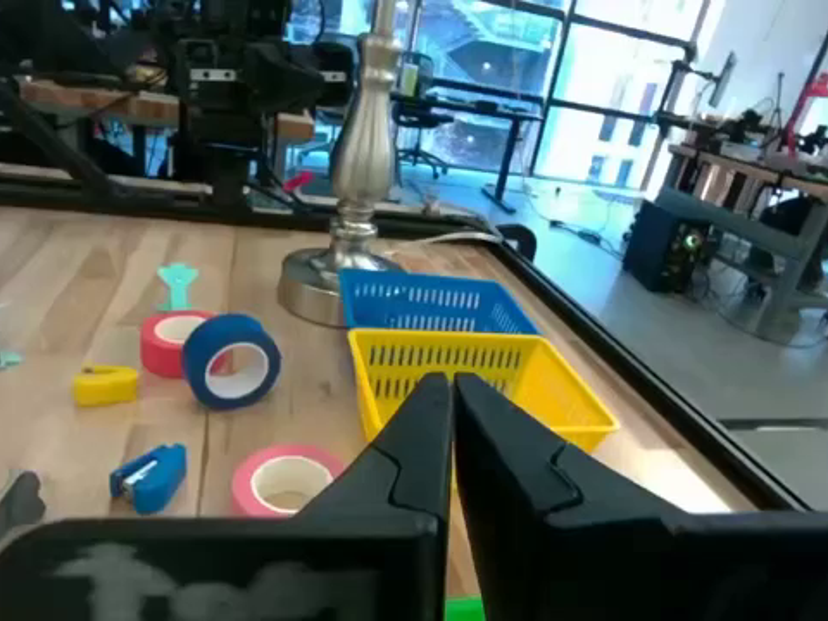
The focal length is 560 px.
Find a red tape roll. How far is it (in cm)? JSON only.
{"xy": [164, 330], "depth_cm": 41.9}
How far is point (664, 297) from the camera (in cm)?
354.3
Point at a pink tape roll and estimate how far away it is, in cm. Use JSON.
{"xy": [287, 471], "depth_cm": 31.0}
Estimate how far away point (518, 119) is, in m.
4.53
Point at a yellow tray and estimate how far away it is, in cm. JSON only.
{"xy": [513, 361], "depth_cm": 42.7}
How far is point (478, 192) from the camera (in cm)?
471.7
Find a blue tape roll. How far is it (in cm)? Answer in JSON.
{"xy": [230, 333], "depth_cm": 35.8}
